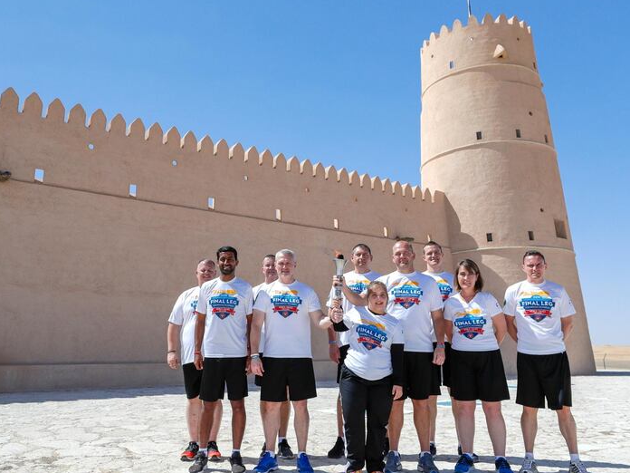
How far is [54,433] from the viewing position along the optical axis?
4.39m

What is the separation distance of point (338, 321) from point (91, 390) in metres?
6.60

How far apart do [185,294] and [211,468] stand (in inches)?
54.4

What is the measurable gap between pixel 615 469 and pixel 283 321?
236 cm

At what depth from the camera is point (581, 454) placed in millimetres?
3916

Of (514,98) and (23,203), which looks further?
(514,98)

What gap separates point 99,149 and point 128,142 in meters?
0.64

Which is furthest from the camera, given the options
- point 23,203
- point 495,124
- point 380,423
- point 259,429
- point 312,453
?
point 495,124

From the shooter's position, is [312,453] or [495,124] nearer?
[312,453]

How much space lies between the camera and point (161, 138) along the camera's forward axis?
10.9 meters

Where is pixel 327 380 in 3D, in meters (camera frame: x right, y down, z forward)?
(0.27, 3.21, 11.64)

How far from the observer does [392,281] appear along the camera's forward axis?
151 inches

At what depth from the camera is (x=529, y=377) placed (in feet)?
11.5

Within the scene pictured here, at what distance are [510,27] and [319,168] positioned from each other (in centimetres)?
786

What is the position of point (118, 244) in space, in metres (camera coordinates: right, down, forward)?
(-3.75, 0.15, 9.76)

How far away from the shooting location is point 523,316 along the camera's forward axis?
141 inches

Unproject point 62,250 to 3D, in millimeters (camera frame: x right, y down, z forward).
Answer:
(-4518, 252, 9167)

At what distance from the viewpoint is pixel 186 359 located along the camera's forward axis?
12.9 feet

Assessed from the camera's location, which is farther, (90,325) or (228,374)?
(90,325)

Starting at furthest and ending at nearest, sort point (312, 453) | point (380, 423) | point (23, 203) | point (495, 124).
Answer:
point (495, 124) > point (23, 203) > point (312, 453) > point (380, 423)

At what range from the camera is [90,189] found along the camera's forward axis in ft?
31.9

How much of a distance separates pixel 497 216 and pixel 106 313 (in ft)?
34.3

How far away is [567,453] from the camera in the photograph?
157 inches
